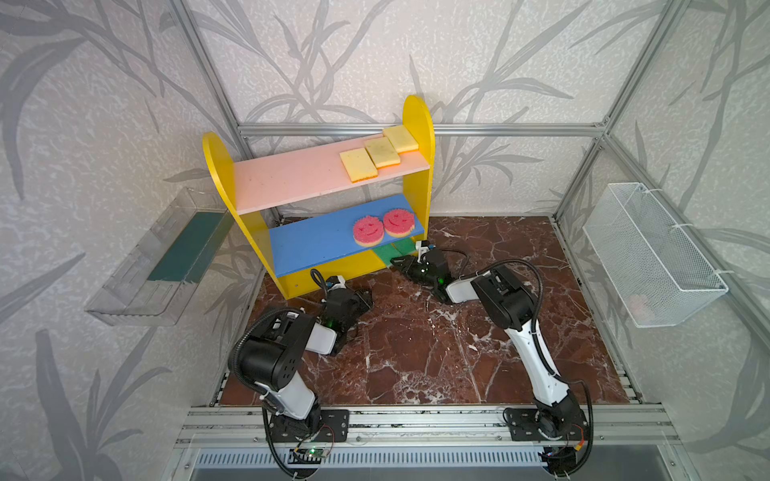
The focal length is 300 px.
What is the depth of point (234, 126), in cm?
93.5
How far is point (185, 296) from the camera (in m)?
0.621
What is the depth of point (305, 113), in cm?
94.1
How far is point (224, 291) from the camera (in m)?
0.929
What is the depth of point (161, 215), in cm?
68.9
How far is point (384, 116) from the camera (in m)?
0.955
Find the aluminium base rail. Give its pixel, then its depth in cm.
(477, 426), 76.6 cm
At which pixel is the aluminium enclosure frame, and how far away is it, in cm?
(582, 128), 96.9 cm
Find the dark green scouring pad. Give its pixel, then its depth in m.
(185, 267), 0.611 m
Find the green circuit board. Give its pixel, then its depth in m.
(296, 455), 0.720 m
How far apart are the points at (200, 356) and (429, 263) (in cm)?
69.5
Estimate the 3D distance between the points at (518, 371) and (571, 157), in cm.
77.0
